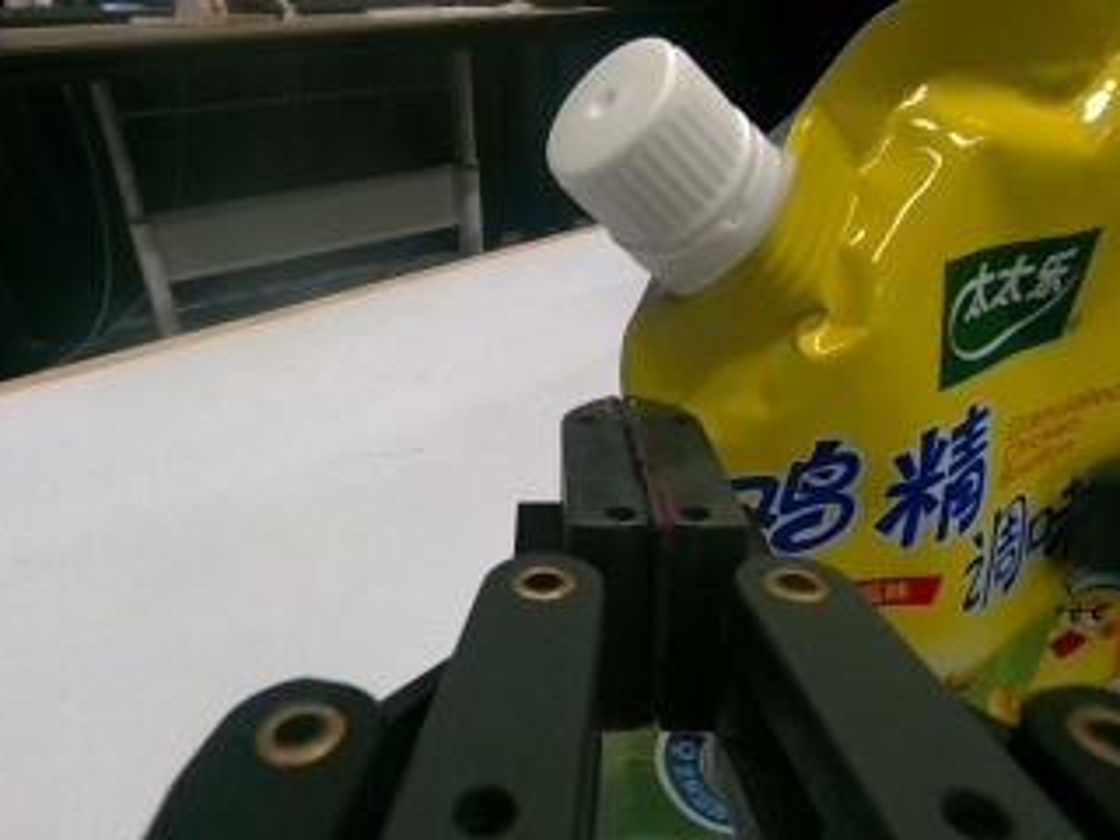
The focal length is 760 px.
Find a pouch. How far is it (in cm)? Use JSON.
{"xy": [995, 351], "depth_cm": 11.8}
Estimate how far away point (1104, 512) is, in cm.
12.9
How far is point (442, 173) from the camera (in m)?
1.798
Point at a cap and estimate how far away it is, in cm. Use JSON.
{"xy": [666, 159], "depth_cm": 9.5}
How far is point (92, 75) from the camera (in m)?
0.940
